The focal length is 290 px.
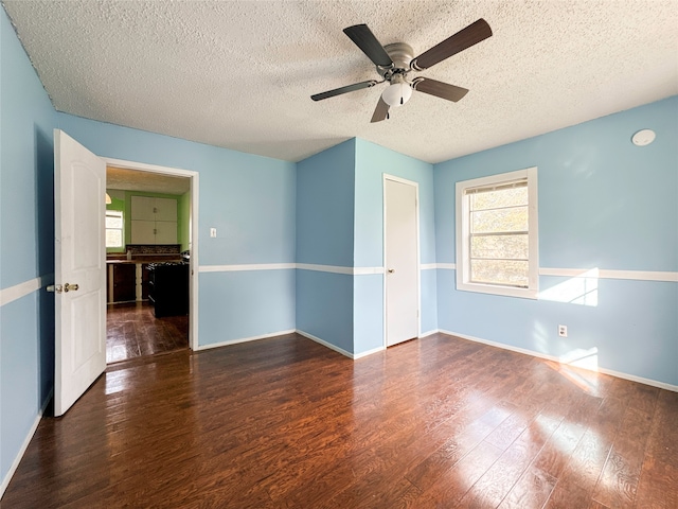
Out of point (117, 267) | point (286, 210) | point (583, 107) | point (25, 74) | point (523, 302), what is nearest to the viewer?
point (25, 74)

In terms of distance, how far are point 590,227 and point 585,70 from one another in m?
1.49

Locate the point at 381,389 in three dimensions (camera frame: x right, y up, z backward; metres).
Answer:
(0.37, -1.15, -2.44)

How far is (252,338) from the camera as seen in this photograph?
3.73 meters

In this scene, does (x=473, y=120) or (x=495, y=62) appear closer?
(x=495, y=62)

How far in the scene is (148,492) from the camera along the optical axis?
4.56ft

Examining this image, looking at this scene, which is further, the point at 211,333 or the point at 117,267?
the point at 117,267

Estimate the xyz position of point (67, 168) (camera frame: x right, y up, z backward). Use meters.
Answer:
(-2.00, 0.64, -2.11)

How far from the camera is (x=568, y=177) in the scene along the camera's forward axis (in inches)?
116

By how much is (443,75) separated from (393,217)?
1.74m

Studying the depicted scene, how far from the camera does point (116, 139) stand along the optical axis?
9.43 ft

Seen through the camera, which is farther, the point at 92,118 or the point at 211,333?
the point at 211,333

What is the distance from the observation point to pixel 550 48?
1785 millimetres

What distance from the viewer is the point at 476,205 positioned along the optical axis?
381 centimetres

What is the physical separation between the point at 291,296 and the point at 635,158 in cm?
393

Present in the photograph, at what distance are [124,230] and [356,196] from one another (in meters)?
6.10

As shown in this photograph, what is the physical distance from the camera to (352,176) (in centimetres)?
319

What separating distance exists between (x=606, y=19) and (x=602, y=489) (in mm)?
2456

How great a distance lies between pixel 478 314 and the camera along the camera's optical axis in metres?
3.69

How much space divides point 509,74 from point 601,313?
236 centimetres

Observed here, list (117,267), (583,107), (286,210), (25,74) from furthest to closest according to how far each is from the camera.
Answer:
(117,267) → (286,210) → (583,107) → (25,74)

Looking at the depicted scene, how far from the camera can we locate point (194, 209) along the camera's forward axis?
3334mm

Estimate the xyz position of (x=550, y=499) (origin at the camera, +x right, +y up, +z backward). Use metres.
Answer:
(1.00, -1.16, -1.36)
